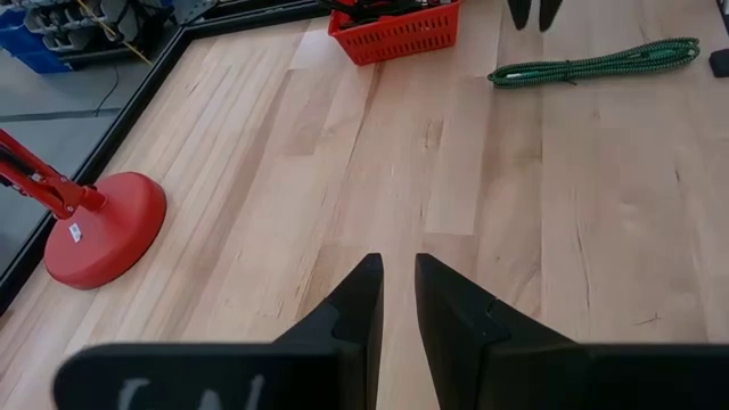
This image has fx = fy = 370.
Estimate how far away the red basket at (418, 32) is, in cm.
42.2
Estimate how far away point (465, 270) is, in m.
0.291
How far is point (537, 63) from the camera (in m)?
0.359
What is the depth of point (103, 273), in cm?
39.6
